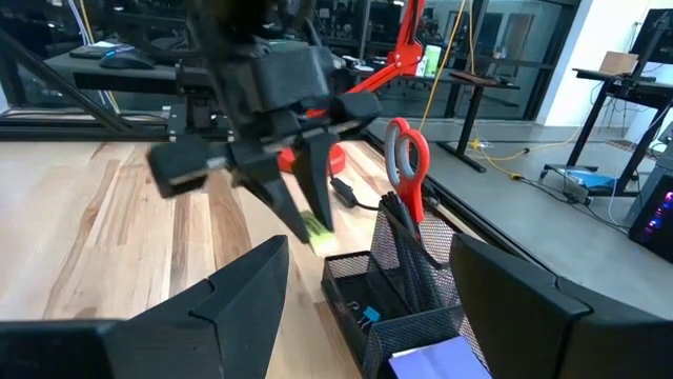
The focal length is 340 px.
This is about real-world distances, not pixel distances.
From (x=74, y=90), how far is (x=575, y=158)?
12.600 ft

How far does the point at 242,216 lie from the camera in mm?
466

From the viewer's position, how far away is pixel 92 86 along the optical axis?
0.856 meters

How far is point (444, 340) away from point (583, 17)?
19.622 feet

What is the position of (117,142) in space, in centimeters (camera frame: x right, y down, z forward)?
(-41.3, -8.7, 61.7)

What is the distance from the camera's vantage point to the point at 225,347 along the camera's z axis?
0.061 m

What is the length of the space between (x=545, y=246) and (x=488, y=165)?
4.357 ft

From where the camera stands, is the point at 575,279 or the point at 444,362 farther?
the point at 575,279

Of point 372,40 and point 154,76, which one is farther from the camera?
point 372,40

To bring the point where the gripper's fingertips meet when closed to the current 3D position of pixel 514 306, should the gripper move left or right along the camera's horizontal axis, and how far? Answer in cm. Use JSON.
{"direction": "right", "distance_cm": 2.7}

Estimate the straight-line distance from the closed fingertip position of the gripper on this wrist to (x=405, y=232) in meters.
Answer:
0.220

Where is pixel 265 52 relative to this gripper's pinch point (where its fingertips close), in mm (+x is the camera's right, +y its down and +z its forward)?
(-66, -117, 131)

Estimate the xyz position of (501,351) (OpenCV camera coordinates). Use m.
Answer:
(0.037, 0.038, 0.079)

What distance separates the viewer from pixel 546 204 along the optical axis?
273.9cm

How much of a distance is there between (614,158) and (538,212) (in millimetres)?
1967

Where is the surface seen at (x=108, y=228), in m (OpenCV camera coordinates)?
(-0.278, 0.046, 0.400)

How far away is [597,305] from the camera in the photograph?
62mm

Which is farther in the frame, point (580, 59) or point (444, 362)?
point (580, 59)

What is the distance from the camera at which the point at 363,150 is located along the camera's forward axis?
2.517 ft

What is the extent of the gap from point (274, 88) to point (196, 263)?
0.755 feet

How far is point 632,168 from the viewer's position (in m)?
2.753

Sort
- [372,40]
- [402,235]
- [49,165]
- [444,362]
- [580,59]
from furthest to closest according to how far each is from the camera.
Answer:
1. [580,59]
2. [372,40]
3. [49,165]
4. [402,235]
5. [444,362]

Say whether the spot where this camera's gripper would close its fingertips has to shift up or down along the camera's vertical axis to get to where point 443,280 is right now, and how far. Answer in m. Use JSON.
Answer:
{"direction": "down", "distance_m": 0.061}

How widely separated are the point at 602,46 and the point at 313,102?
6244mm

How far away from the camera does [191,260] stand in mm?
373

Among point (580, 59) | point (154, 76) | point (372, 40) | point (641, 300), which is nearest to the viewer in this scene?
point (154, 76)

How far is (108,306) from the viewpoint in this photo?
304 millimetres
